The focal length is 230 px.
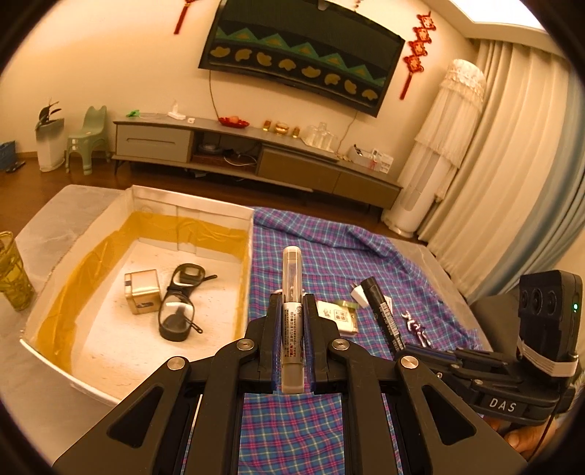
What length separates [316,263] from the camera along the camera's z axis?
491mm

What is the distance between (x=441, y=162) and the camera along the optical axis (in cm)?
146.6

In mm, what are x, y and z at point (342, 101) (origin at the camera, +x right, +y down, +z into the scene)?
(402, -1075, 1442)

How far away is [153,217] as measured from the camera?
341 millimetres

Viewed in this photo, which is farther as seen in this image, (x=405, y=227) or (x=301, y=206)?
(x=405, y=227)

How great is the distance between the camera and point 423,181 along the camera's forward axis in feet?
5.280

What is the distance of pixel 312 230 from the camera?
0.571m

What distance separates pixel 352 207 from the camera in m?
1.986

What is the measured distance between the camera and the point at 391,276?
54.1 cm

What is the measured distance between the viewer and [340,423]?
227 millimetres

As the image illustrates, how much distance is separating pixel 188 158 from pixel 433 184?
6.339ft

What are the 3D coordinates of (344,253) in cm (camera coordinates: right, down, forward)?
(13.7, 2.9, 55.2)

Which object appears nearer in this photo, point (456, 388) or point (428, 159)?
point (456, 388)

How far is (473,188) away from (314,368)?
6.826 feet

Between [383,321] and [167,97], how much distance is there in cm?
193.5

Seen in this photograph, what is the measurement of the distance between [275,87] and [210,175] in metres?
0.866

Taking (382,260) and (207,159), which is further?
(207,159)

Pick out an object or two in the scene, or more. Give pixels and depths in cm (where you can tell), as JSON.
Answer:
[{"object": "green drinking glass", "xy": [15, 278]}, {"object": "TV cabinet", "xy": [256, 157]}, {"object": "white foam box", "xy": [190, 205], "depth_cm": 33.2}, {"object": "clear cap", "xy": [291, 278]}, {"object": "plaid cloth", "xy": [293, 439]}, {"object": "small metal tin", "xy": [142, 291], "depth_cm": 25.1}]
